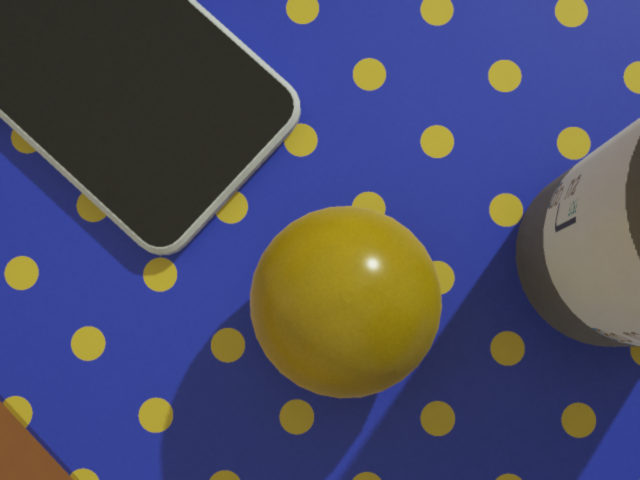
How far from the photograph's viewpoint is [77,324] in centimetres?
31.5

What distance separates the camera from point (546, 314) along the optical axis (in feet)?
1.00

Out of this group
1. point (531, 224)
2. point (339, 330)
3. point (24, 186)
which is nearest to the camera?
point (339, 330)

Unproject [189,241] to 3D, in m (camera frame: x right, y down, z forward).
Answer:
(-0.043, 0.000, 0.316)

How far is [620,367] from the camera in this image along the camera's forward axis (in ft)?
1.03

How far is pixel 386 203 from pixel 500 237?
3.9cm

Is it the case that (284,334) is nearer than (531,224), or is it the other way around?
(284,334)

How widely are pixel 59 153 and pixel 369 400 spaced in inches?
5.05

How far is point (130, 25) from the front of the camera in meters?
0.32

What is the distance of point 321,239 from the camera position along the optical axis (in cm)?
26.7

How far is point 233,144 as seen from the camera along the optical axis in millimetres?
313

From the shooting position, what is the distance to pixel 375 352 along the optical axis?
26.3 centimetres

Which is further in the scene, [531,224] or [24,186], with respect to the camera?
[24,186]

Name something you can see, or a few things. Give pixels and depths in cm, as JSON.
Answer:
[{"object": "ball", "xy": [345, 302], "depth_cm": 25.9}]

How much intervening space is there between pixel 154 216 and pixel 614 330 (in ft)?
0.48

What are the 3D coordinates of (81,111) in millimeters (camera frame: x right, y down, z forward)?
(-78, -42, 314)

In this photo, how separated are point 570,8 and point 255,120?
0.11 meters

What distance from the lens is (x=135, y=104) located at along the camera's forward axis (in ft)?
1.03
